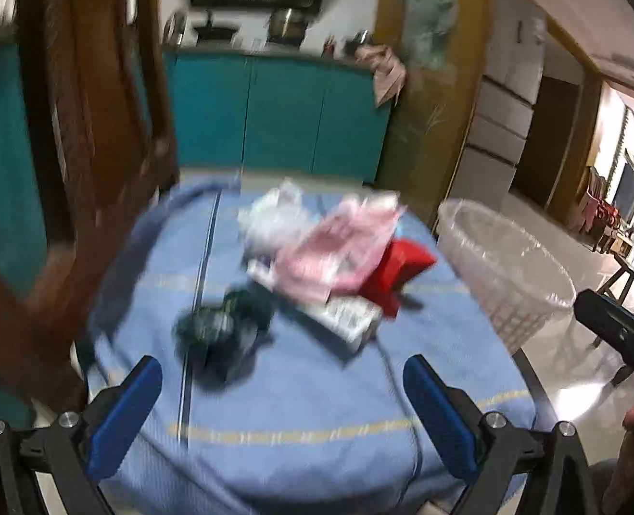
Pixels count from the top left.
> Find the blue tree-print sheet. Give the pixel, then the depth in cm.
not in this picture
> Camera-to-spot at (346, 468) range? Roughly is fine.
~16 cm
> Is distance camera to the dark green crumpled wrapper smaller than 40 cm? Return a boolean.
true
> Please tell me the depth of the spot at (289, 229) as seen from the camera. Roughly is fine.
~30 cm
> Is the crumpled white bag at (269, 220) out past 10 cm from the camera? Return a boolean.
true
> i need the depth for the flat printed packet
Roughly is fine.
~23 cm
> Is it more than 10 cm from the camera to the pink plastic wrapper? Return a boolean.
true
